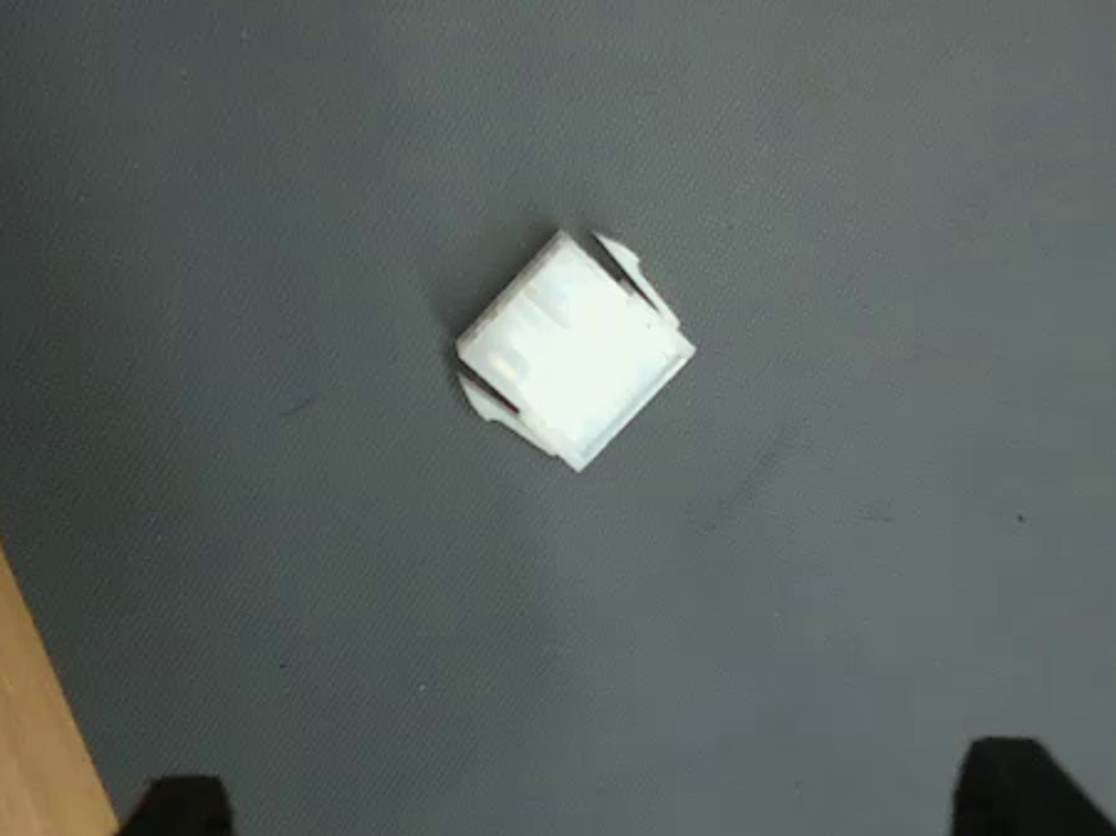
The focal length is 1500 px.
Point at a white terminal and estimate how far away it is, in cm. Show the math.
Position in the image: (575, 347)
Endpoints: (503, 423), (642, 276)
Apparent size = sqrt((642 - 503)^2 + (423 - 276)^2) = 202 px
True size: about 2.9 cm
Distance from the camera = focal length * true size / apparent size = 1500 * 2.9 / 202 = 21.5 cm
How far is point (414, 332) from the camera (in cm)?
20.9
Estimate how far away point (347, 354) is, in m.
0.209
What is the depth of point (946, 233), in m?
0.210
